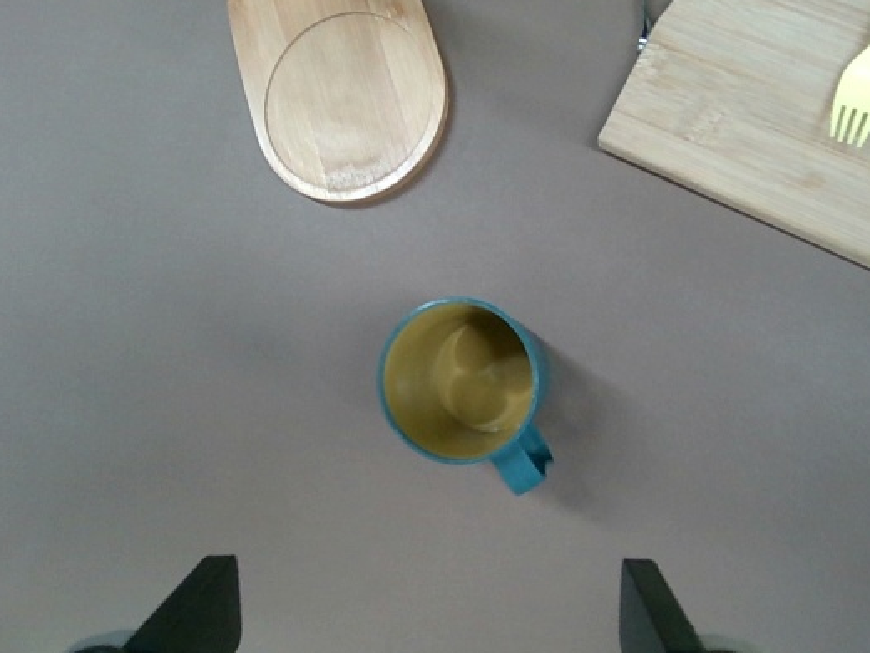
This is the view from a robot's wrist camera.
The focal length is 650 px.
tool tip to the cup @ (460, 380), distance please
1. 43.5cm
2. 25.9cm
2
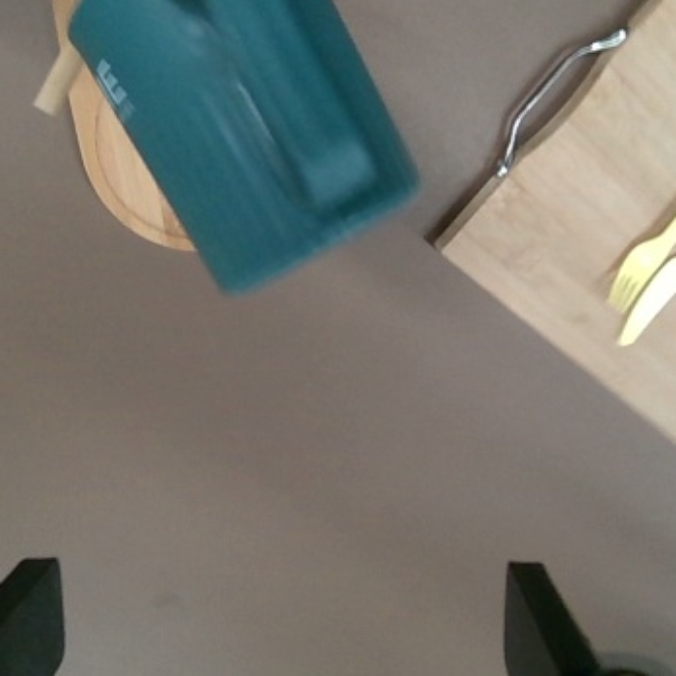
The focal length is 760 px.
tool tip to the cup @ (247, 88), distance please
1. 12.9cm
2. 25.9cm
1
